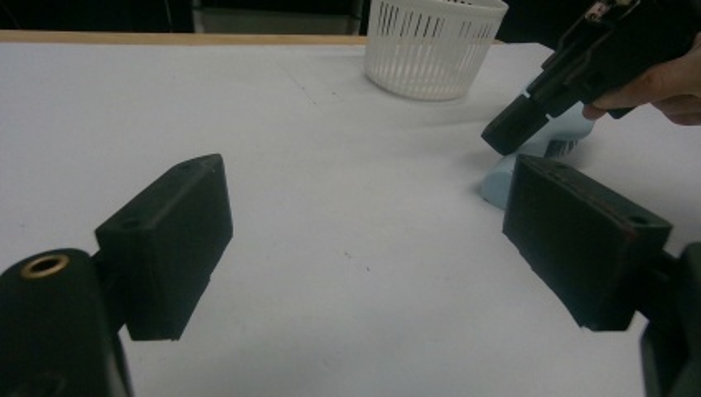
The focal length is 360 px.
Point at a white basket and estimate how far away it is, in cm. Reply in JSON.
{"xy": [429, 35], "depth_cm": 32.8}
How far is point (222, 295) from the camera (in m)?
0.164
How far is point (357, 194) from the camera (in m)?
0.238
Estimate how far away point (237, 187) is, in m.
0.222
